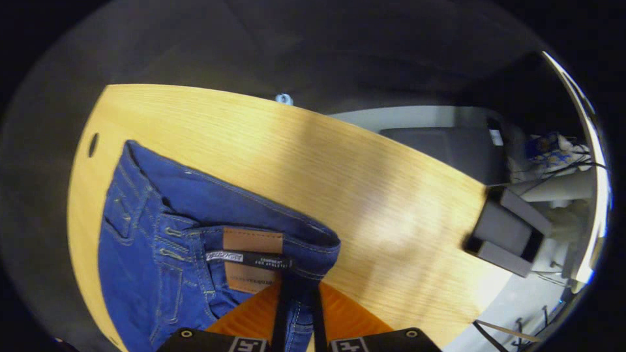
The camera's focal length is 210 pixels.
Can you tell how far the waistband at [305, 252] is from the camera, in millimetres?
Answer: Roughly 126 mm.
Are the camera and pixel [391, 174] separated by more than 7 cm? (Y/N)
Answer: Y.
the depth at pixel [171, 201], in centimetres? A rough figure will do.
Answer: Roughly 16 cm.
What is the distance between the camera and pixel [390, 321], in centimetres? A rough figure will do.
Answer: Roughly 12 cm.
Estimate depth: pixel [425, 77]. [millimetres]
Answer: Roughly 658 mm.
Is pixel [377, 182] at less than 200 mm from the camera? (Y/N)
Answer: Y.
